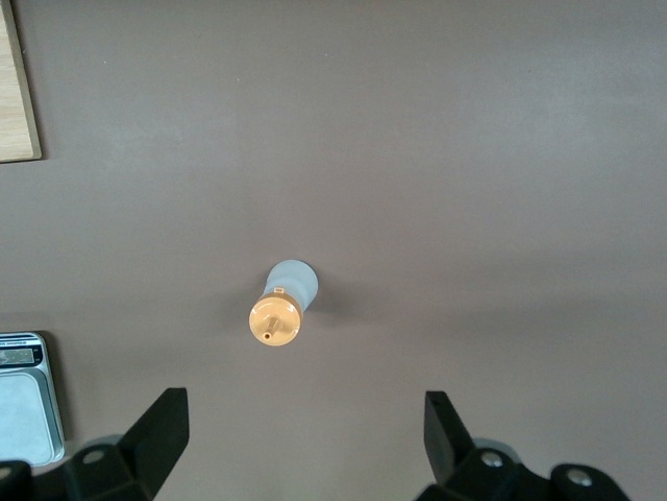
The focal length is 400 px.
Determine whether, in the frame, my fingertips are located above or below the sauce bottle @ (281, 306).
below
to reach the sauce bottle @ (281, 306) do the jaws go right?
no
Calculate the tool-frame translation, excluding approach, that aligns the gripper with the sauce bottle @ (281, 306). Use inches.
left: 1.6in, then down: 0.9in
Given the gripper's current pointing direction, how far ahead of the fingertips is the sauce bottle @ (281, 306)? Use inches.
approx. 9.6in
